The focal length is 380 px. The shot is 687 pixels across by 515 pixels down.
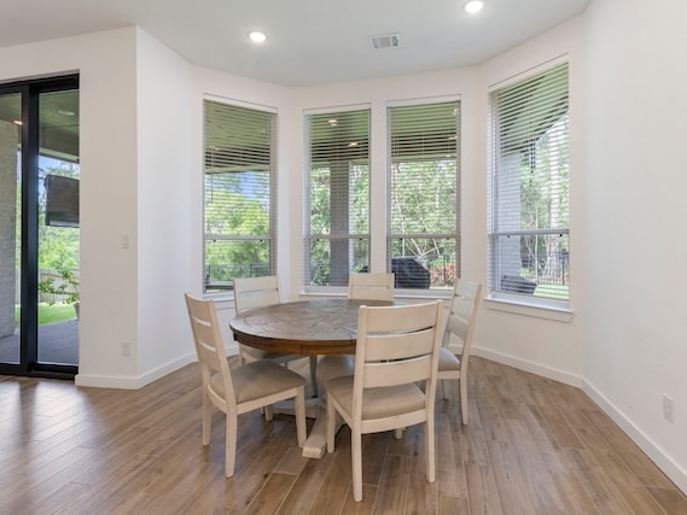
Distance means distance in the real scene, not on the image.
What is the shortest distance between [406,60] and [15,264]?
14.1 ft

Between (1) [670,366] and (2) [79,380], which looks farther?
(2) [79,380]

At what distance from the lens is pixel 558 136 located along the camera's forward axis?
10.9ft

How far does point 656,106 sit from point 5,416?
4.58 m

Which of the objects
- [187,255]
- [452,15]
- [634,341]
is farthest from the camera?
[187,255]

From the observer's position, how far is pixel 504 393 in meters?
3.02

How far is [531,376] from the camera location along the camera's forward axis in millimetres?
3397

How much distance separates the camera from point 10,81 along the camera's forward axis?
3.57 metres

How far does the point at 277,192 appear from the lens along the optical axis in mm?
4445

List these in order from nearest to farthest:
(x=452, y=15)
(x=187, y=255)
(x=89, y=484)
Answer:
(x=89, y=484)
(x=452, y=15)
(x=187, y=255)

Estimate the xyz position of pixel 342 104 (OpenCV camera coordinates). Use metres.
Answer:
(-0.01, -1.77, 4.38)

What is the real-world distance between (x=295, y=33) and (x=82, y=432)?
3449 millimetres

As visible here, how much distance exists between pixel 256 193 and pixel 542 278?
123 inches

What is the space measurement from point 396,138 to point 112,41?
280 cm

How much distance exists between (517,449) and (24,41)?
16.6 ft

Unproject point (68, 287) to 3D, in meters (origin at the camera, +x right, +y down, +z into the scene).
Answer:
(-2.65, 0.29, 3.71)

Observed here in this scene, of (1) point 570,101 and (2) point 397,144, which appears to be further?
(2) point 397,144

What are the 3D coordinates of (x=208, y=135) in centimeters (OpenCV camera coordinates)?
(-147, -133, 416)

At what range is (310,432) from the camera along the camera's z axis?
2371 mm

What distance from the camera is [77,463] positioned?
210cm

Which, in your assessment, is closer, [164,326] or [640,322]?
[640,322]

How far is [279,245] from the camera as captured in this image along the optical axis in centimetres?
445

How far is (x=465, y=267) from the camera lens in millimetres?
4071
